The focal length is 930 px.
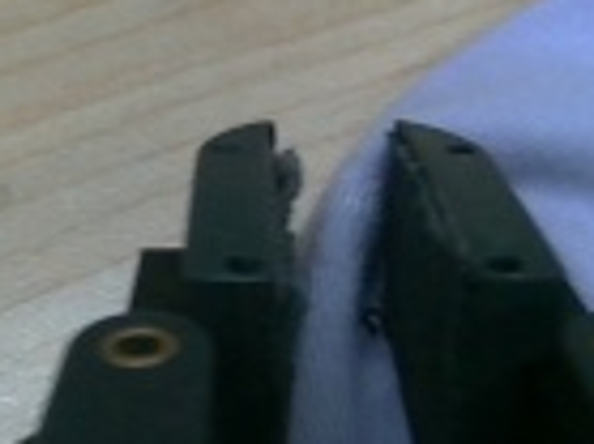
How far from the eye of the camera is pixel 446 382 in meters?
0.076

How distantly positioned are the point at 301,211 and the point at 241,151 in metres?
0.012

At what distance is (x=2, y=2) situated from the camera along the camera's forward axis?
0.129 m

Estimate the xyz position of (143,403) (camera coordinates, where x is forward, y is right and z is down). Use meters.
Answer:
(0.065, -0.011, 0.012)

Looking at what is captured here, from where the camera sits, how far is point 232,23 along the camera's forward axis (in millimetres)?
129

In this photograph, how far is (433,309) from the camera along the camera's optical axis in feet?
0.263

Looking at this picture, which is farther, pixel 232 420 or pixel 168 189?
pixel 168 189

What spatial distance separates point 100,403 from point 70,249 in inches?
2.25

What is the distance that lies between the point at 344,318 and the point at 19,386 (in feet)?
0.147

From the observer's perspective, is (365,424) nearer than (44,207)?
Yes

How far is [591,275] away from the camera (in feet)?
0.322

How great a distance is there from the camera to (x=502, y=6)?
0.132 meters

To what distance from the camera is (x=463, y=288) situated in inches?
2.88

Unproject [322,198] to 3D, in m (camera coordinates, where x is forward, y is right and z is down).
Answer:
(0.103, 0.003, -0.003)

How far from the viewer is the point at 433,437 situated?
8.0 centimetres

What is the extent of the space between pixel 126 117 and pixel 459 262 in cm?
6.4

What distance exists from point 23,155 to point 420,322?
0.064 metres

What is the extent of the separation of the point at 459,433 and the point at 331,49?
0.067 metres

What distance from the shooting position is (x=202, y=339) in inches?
2.77

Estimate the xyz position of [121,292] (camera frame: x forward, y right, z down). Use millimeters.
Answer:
(118, -22, 9)

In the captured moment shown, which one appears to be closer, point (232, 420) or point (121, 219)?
point (232, 420)
